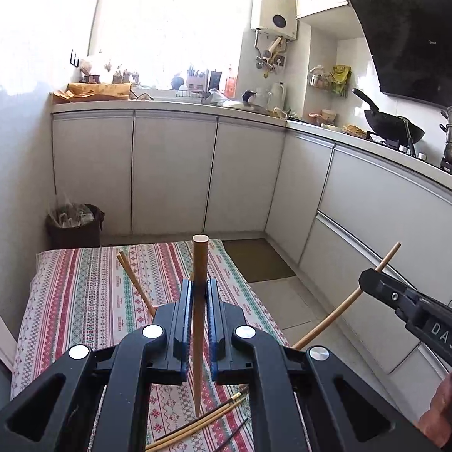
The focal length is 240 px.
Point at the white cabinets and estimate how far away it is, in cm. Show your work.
Location: (173, 172)
Opposite edges: (131, 171), (209, 176)
Size in pixels = sqrt((209 - 131)^2 + (176 - 171)^2) = 78 px
Physical size: about 39.6 cm
Depth = focal length * physical size / size in pixels = 240 * 39.6 / 78 = 121.8 cm
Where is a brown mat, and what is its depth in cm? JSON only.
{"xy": [255, 259], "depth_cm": 133.2}
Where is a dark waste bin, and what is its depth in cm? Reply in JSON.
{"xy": [76, 231], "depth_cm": 87.9}
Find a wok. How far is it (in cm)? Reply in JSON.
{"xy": [393, 126], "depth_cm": 68.6}
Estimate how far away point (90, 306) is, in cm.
51.0
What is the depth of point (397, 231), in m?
0.601
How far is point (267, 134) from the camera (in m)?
1.175
